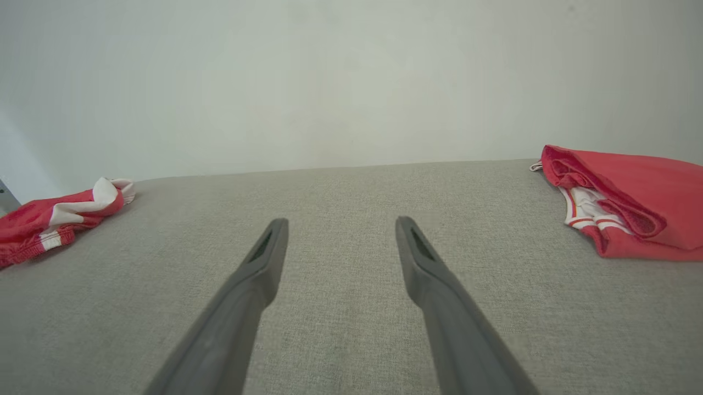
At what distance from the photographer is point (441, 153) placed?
1.949 ft

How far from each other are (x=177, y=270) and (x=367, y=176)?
0.879 ft

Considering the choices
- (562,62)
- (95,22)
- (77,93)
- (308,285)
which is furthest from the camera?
(77,93)

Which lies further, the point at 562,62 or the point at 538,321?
the point at 562,62

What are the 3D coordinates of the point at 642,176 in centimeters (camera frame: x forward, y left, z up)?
(26.6, -30.2, 4.2)

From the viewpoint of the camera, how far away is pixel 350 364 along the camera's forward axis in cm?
17.6

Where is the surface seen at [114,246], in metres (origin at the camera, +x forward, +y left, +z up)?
(0.329, 0.300, -0.037)

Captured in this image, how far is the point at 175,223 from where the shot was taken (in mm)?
352

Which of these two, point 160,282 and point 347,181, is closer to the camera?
point 160,282

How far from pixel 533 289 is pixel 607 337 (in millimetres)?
49

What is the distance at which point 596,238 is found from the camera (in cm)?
22.0

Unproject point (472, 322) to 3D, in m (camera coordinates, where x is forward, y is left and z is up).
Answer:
(0.066, -0.030, -0.026)

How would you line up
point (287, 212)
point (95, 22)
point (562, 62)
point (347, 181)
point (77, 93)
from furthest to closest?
point (77, 93)
point (95, 22)
point (562, 62)
point (347, 181)
point (287, 212)

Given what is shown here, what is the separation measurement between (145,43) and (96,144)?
1.291 ft

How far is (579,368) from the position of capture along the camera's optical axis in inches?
6.03

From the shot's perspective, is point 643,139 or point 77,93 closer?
point 643,139

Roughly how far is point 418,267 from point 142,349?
24.0cm

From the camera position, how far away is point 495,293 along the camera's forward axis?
20.0cm

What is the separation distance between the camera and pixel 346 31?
51.1 centimetres

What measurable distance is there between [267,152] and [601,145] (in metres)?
0.731

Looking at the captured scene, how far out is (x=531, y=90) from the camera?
1.637ft

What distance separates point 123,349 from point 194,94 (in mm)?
624

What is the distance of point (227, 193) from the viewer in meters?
0.411
